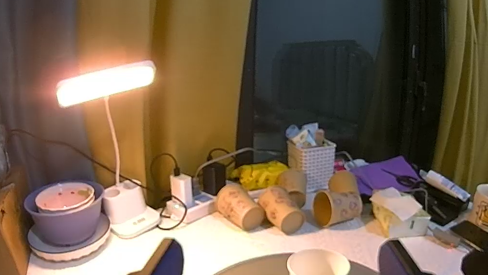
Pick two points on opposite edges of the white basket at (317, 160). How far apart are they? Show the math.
Physical size: about 11.1 cm
Opposite edges: (289, 166), (333, 165)
Size in the image = sqrt((333 - 289)^2 + (166 - 165)^2) = 44 px
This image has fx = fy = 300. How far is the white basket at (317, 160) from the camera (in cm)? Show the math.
Depth = focal length * physical size / size in the image = 300 * 11.1 / 44 = 75.7 cm
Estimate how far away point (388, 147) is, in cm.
130.8
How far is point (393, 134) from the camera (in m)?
1.280
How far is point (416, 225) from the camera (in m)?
0.516
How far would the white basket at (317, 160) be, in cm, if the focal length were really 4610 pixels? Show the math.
Depth = focal length * physical size / size in the image = 4610 * 11.1 / 44 = 1163.0 cm
